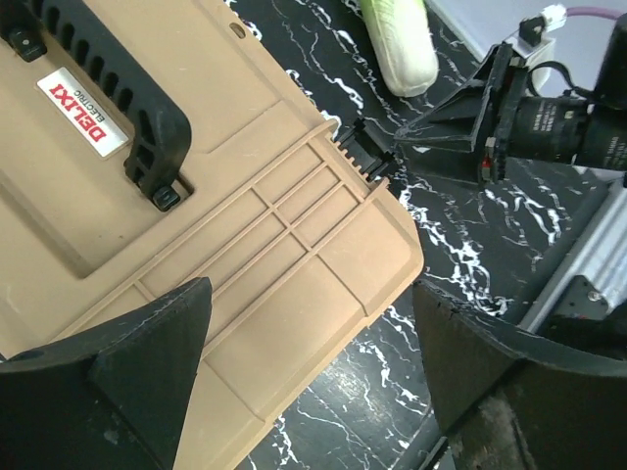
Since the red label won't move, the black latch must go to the left in the image to meet it.
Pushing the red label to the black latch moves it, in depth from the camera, farther
